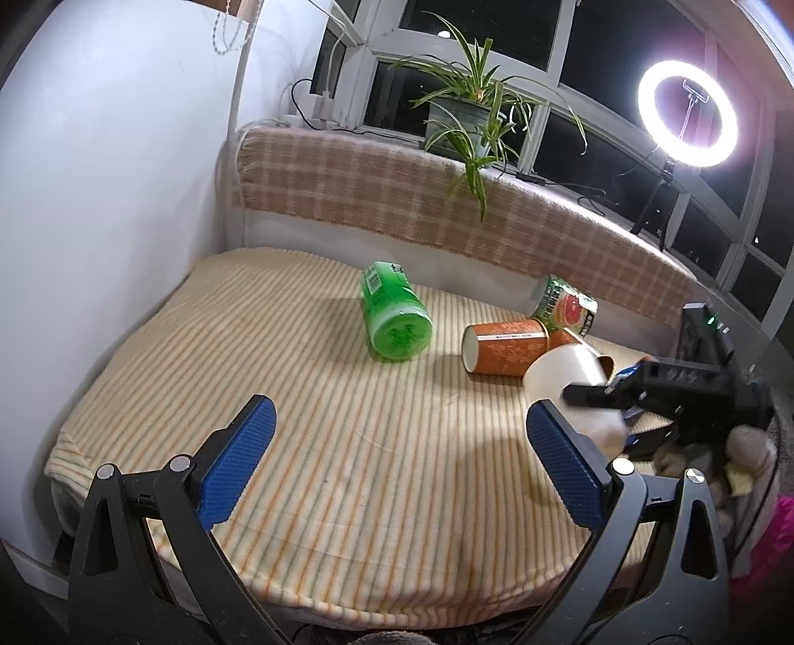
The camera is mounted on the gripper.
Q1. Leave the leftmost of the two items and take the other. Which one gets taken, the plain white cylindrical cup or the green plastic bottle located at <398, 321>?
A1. The plain white cylindrical cup

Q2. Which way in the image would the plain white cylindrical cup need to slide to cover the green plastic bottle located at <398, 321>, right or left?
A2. Left

